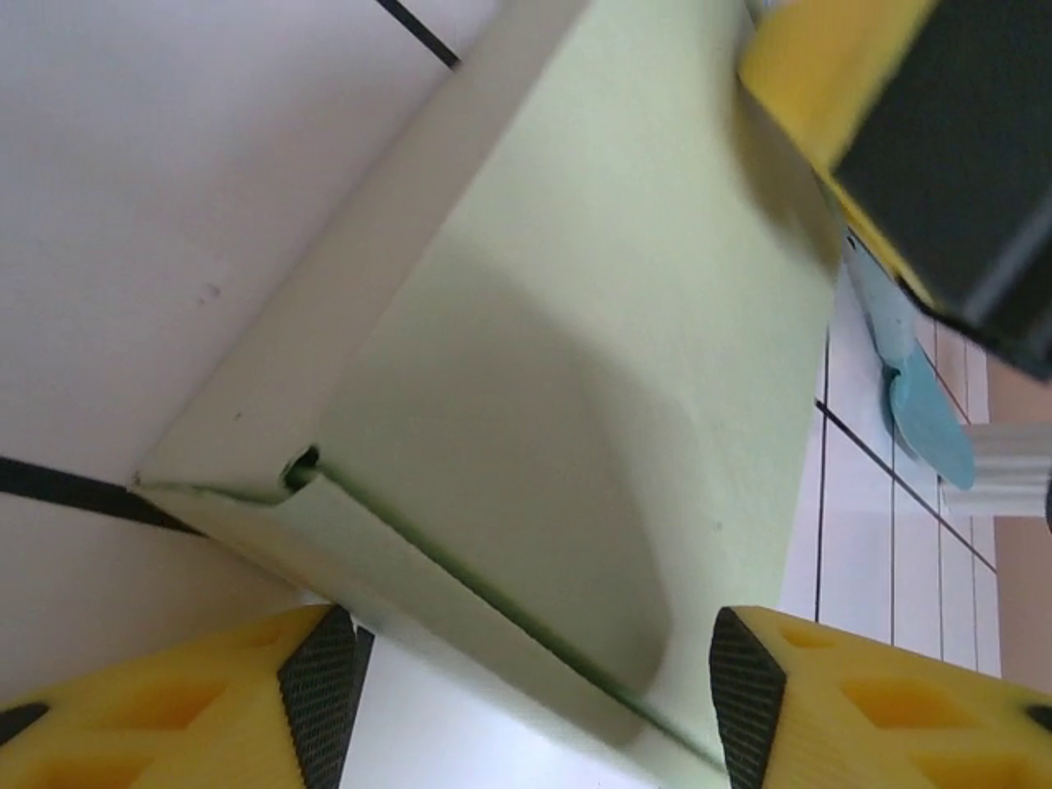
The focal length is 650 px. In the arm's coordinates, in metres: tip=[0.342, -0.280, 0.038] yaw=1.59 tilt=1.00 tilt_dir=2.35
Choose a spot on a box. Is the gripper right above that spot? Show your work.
Box: pixel (625, 360)
Going straight down, the gripper lands at: (532, 634)
Error right in the image ≈ 0.012 m
Error up in the image ≈ 0.041 m
Image right, in the arm's axes = (cos(yaw), sin(yaw)) = (cos(1.59), sin(1.59)) = (-0.019, 1.000)
Image up, in the arm's axes = (-sin(yaw), cos(yaw)) = (-1.000, -0.019)
Move = error right × image right + error up × image up = 0.012 × (-0.019, 1.000) + 0.041 × (-1.000, -0.019) = (-0.041, 0.011) m
Goal = tip + move = (0.342, -0.280) + (-0.041, 0.011) = (0.301, -0.269) m
Length of the move = √((-0.041)² + 0.011²) = 0.042 m
Lined up (within 0.02 m)? 0.042 ≥ 0.02, so no
